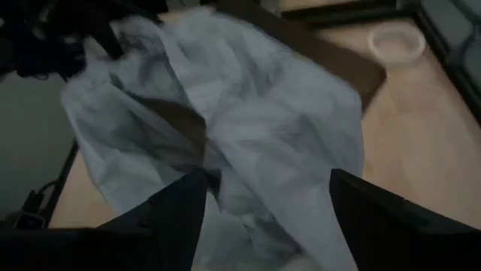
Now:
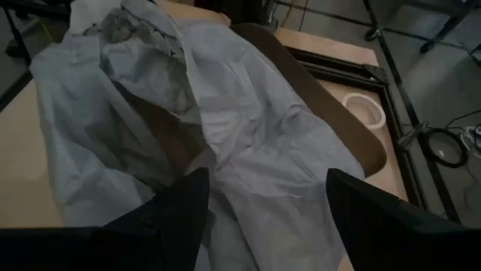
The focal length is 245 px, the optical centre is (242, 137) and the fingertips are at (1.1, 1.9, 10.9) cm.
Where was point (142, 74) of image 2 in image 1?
[146, 79]
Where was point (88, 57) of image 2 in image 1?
[101, 80]
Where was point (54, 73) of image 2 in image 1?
[76, 99]
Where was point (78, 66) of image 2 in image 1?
[94, 89]
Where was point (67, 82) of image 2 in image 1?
[87, 102]
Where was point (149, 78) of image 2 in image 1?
[153, 80]
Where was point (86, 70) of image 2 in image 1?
[100, 90]
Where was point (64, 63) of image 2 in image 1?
[83, 90]
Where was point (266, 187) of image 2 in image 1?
[251, 132]
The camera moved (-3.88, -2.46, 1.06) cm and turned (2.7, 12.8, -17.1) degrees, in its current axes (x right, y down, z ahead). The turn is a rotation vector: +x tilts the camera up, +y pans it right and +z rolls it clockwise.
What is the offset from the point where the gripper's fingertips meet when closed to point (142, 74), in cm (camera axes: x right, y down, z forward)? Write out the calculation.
In image 1: (146, 79)
Lens distortion: small
With the camera's turn undone = (146, 79) rotated by (-2.7, -12.8, 17.1) degrees = (101, 48)
Parallax in x = 101 - 142 = -41 px
Pixels from centre = 101 - 242 = -141 px
Depth = (focal length * move right - pixels from centre * move ahead) / parallax = (245 * (-3.88) - (-141) * 1.06) / (-41) = (-950.6 - (-149.46)) / (-41) = -801.14 / (-41) = 19.5 cm
Right of the camera = (x - centre x) * depth / focal length = (142 - 242) * 19.5 / 245 = -8.0 cm
Down from the camera = (y - centre y) * depth / focal length = (74 - 137) * 19.5 / 245 = -5.0 cm
Offset = (right, down, depth) - fingertips = (-8.0, -5.0, 19.5) - (1.1, 1.9, 10.9) = (-9.1, -6.9, 8.6) cm
If I closed now, would that point be between the fingertips? no
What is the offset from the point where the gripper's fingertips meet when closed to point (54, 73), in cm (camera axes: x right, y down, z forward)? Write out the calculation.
In image 1: (76, 99)
Lens distortion: small
With the camera's turn undone = (76, 99) rotated by (-2.7, -12.8, 17.1) degrees = (6, 39)
Parallax in x = 6 - 54 = -48 px
Pixels from centre = 6 - 242 = -236 px
Depth = (focal length * move right - pixels from centre * move ahead) / parallax = (245 * (-3.88) - (-236) * 1.06) / (-48) = (-950.6 - (-250.16)) / (-48) = -700.44 / (-48) = 14.6 cm
Right of the camera = (x - centre x) * depth / focal length = (54 - 242) * 14.6 / 245 = -11.2 cm
Down from the camera = (y - centre y) * depth / focal length = (73 - 137) * 14.6 / 245 = -3.8 cm
Offset = (right, down, depth) - fingertips = (-11.2, -3.8, 14.6) - (1.1, 1.9, 10.9) = (-12.3, -5.7, 3.7) cm
If I closed now, would that point be between the fingertips? no
